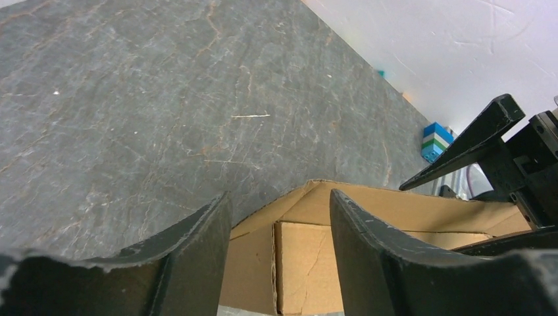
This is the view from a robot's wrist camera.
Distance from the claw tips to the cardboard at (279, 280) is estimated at 2.8 in.
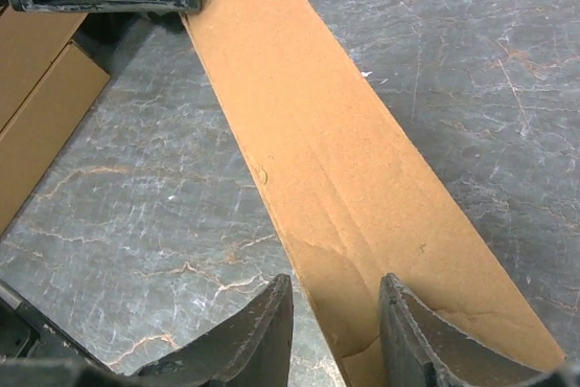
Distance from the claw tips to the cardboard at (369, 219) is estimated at 1.1 in.
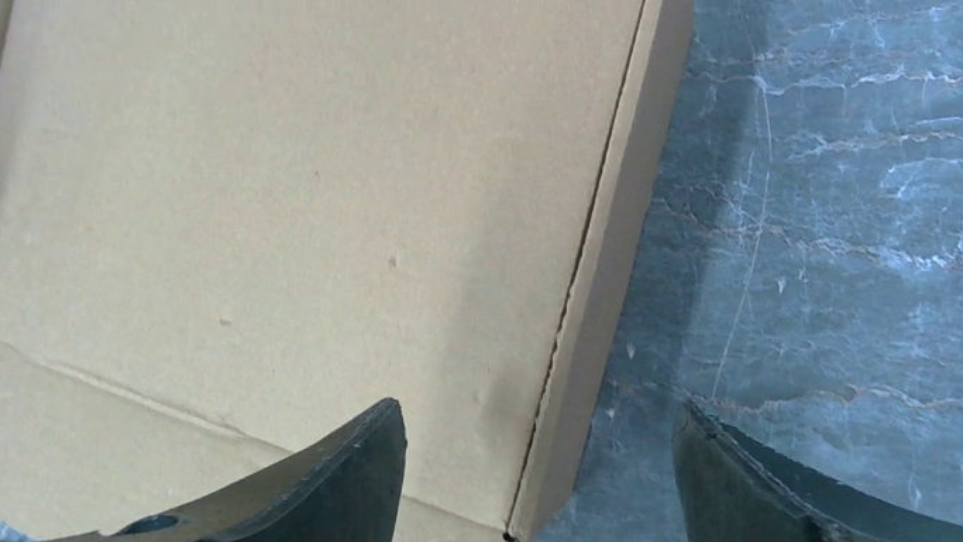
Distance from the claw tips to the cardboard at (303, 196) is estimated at 4.4 in.
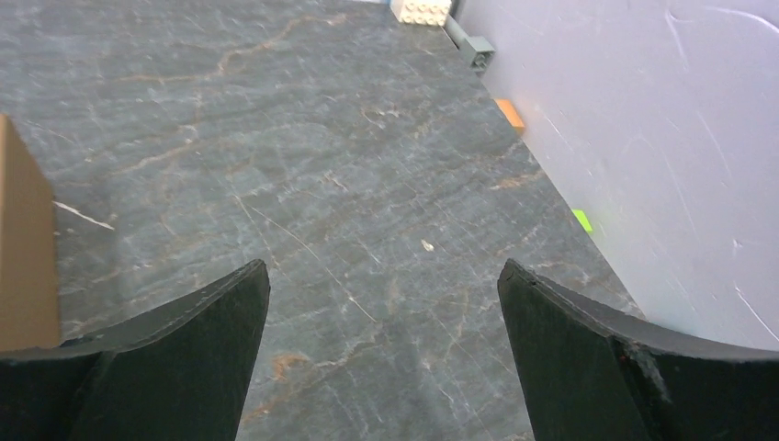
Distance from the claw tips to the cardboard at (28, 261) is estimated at 6.6 in.
